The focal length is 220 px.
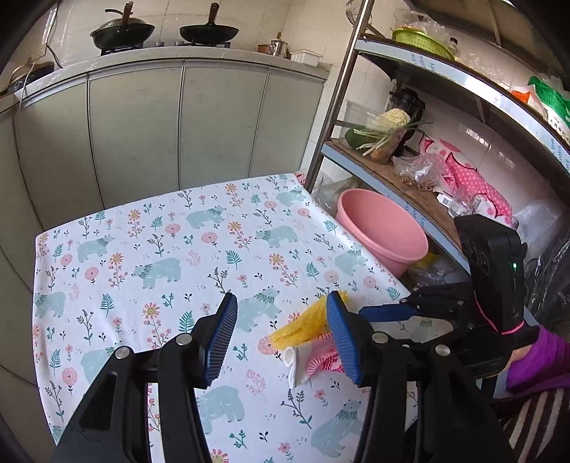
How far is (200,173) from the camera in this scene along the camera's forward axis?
100.2 centimetres

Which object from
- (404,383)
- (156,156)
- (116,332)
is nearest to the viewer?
(404,383)

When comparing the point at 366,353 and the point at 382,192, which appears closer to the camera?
the point at 366,353

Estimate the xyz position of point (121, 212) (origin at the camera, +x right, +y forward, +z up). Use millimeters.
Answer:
(-253, 272, 46)

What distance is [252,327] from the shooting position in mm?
221

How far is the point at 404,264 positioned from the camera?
0.360 m

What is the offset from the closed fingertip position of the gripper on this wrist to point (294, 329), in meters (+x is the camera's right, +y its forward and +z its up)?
(0.011, 0.059, -0.045)

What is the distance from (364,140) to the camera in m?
0.588

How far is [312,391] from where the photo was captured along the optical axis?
0.588 feet

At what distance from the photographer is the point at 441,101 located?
0.570m

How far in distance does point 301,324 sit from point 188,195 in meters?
0.276

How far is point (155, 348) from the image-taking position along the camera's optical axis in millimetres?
174

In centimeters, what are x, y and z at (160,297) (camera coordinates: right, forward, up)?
(-13.9, 21.4, -6.3)

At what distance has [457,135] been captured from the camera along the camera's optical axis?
57.5 centimetres

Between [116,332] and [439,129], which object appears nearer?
[116,332]

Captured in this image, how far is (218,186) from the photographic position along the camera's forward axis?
1.215 feet

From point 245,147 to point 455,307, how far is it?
111.1 cm

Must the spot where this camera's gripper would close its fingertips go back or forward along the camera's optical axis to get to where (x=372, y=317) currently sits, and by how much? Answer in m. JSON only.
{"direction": "forward", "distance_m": 0.075}

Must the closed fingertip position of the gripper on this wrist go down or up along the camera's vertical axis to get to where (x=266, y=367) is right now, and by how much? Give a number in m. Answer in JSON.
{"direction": "down", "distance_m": 0.089}

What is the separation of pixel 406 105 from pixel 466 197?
40.8 cm

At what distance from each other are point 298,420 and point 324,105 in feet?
4.353

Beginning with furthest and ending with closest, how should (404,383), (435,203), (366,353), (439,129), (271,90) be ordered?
(271,90) → (439,129) → (435,203) → (366,353) → (404,383)

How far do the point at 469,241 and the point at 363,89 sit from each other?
1.059 m

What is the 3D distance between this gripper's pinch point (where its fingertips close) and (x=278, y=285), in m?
0.141

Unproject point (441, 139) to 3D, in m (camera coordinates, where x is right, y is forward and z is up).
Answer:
(0.635, 0.637, 0.413)

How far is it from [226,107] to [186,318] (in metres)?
0.942
